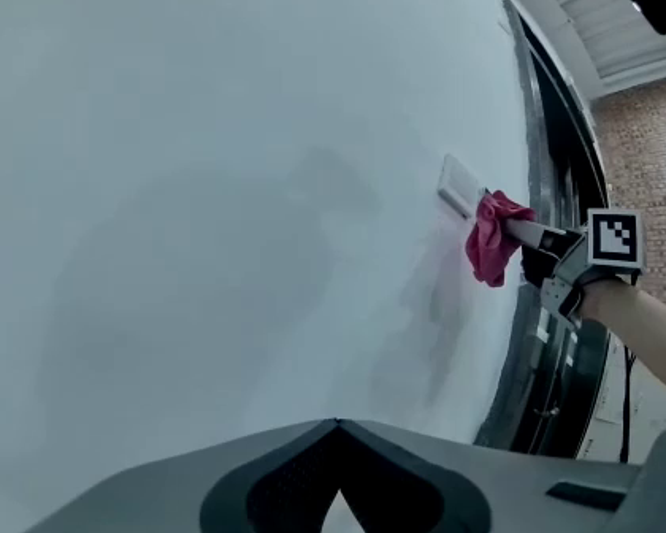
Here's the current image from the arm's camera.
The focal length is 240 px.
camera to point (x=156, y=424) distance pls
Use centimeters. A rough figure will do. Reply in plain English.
17 centimetres, roughly.

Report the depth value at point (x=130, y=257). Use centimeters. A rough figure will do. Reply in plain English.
It's 18 centimetres away.

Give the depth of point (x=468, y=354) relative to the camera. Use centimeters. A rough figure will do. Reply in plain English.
35 centimetres, roughly.

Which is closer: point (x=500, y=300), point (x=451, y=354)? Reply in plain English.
Point (x=451, y=354) is closer to the camera.

